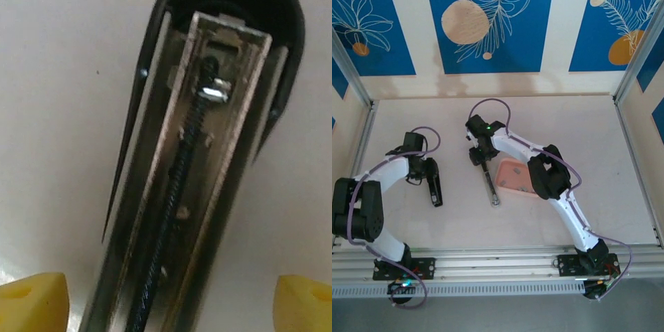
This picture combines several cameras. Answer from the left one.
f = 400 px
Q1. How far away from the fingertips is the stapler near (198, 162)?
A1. 0.037 meters away.

